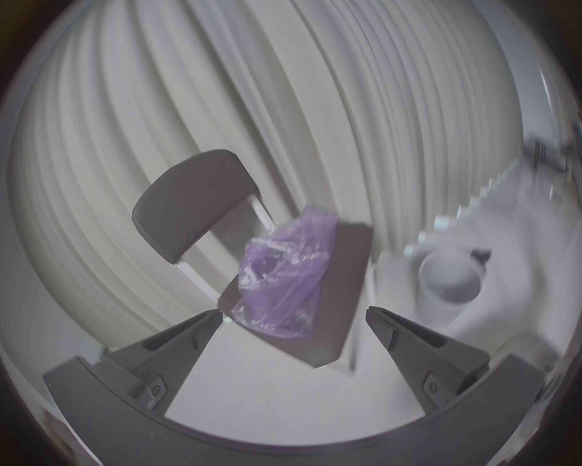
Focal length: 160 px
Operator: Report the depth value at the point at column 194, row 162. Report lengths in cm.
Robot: It's roughly 40.5 centimetres from the lens.
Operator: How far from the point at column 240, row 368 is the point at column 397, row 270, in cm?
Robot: My estimate is 93.8 centimetres.
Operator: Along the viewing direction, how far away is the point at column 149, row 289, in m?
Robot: 0.699 metres, roughly.
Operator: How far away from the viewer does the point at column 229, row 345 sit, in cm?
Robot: Roughly 74.8 centimetres from the viewpoint.
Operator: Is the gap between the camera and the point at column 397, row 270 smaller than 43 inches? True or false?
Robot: True.
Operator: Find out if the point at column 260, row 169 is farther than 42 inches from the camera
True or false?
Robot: False.
